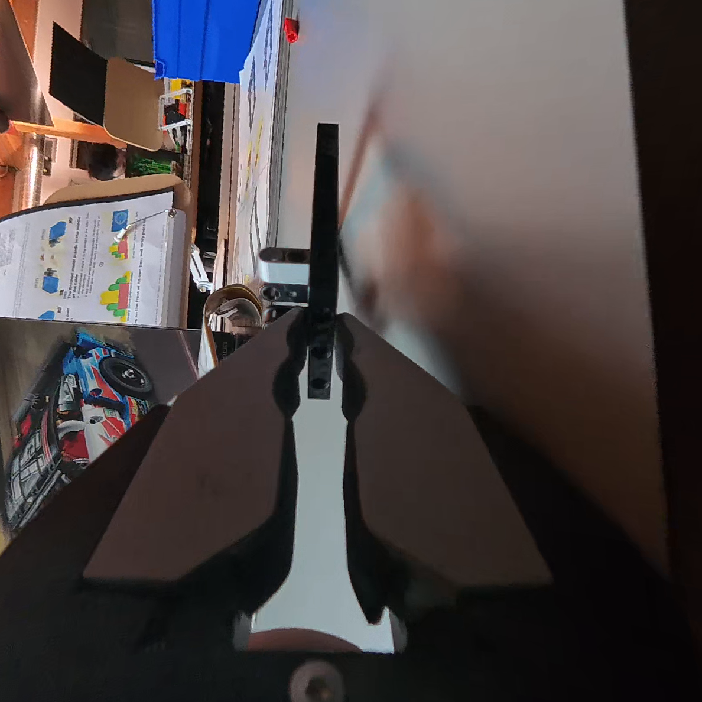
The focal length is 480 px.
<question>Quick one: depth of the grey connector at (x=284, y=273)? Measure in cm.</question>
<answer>I'd estimate 14.5 centimetres.</answer>
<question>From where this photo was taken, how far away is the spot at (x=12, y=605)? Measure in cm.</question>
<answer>I'd say 5.8 centimetres.</answer>
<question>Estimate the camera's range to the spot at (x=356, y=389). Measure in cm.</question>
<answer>Depth: 10.3 centimetres.</answer>
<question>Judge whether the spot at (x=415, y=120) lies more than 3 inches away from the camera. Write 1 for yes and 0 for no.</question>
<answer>1</answer>
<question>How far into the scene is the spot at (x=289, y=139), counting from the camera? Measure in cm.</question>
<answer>31.8 centimetres or so.</answer>
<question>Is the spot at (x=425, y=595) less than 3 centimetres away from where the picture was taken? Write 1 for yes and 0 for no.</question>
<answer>0</answer>
